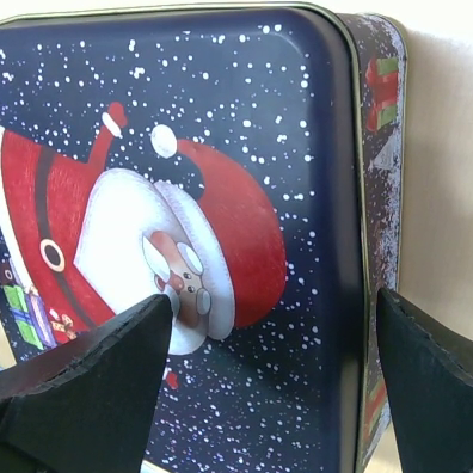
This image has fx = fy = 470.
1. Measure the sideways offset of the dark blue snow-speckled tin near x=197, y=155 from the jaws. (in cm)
Left by 1.8 centimetres
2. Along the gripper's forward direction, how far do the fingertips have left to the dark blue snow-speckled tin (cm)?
1.4 centimetres
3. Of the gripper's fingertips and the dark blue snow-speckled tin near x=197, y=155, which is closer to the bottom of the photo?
The gripper's fingertips
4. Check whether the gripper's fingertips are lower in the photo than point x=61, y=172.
Yes
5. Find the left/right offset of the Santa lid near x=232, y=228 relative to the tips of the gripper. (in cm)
Left by 1.0 centimetres
